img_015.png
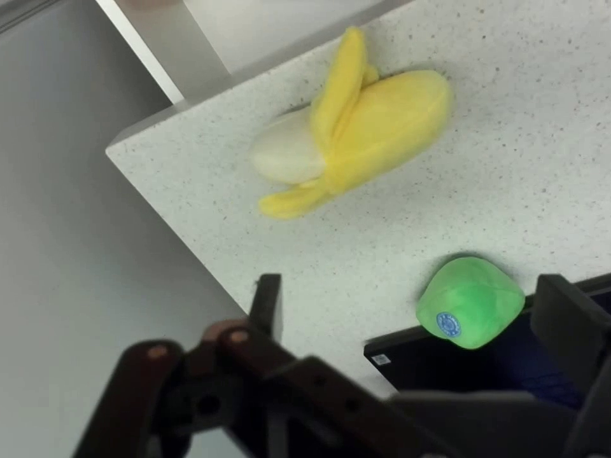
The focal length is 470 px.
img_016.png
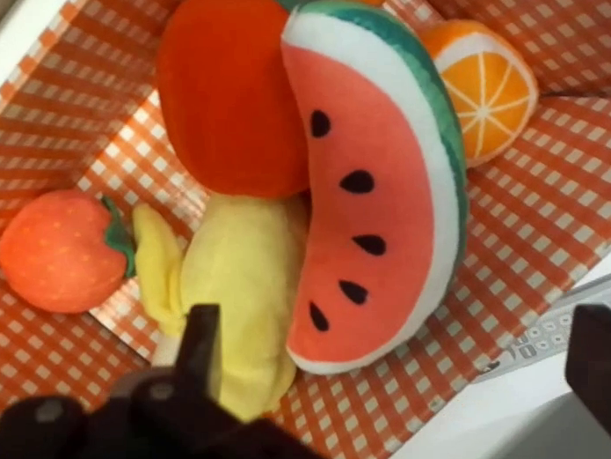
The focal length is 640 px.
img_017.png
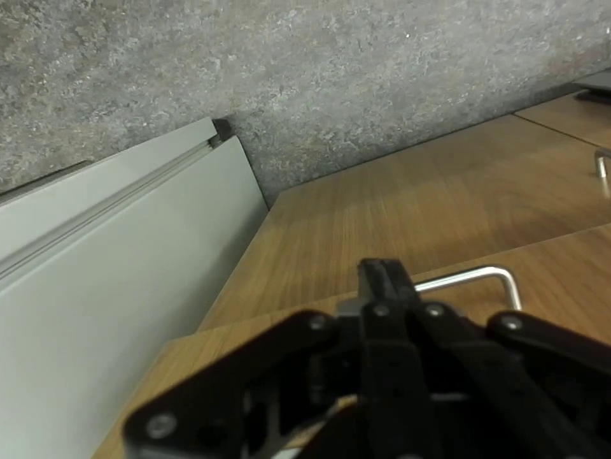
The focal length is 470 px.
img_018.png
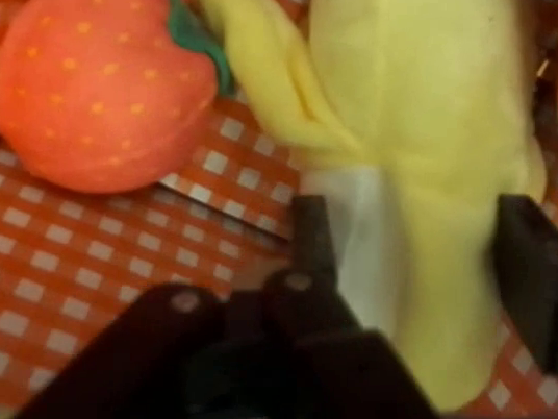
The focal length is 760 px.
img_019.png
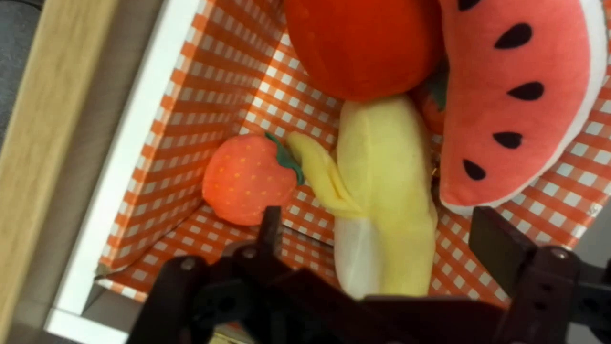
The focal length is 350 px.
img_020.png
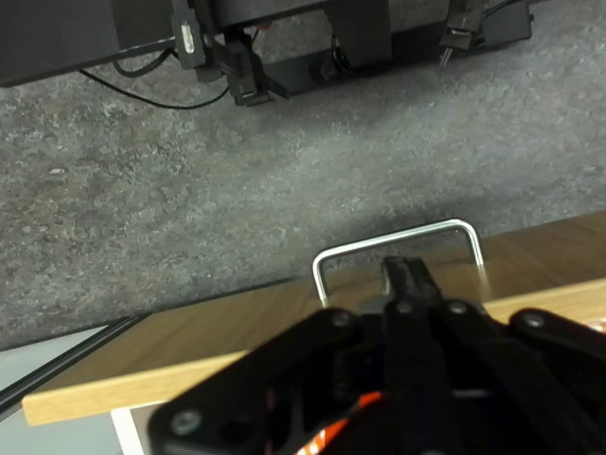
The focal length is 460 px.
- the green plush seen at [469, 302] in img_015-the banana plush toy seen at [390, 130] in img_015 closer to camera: The banana plush toy.
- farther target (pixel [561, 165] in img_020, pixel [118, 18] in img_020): Pixel [561, 165] in img_020.
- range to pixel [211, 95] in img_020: 1.099 metres.
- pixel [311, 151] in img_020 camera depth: 1.066 metres.
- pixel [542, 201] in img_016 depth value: 0.247 metres.
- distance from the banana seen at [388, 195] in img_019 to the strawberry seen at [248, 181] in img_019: 0.075 metres.
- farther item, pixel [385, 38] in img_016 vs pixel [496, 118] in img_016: Pixel [496, 118] in img_016.
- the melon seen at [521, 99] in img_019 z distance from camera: 0.135 metres.
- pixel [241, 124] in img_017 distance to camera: 1.032 metres.
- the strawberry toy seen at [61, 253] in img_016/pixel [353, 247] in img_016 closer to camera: Pixel [353, 247] in img_016.
